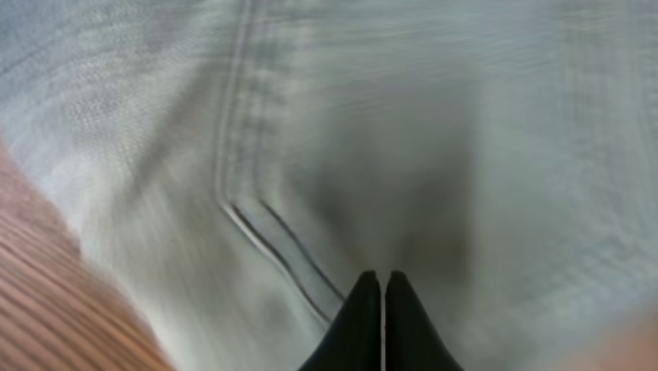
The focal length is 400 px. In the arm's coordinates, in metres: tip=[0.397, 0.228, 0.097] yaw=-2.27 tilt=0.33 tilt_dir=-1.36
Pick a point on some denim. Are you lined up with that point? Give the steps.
Denim: at (464, 105)
Going straight down, the gripper lands at: (340, 172)
Gap right in the image ≈ 0.065 m
Gap up in the image ≈ 0.033 m
Image right, in the arm's axes = (cos(yaw), sin(yaw)) = (cos(-2.27), sin(-2.27)) = (-0.644, -0.765)
Image up, in the arm's axes = (-sin(yaw), cos(yaw)) = (0.765, -0.644)
Move = gap right × image right + gap up × image up = 0.065 × (-0.644, -0.765) + 0.033 × (0.765, -0.644) = (-0.017, -0.071) m
Goal = tip + move = (0.397, 0.228) + (-0.017, -0.071) = (0.380, 0.157) m
Length of the move = √((-0.017)² + (-0.071)²) = 0.073 m
Lined up (within 0.02 m)? 0.073 ≥ 0.02, so no
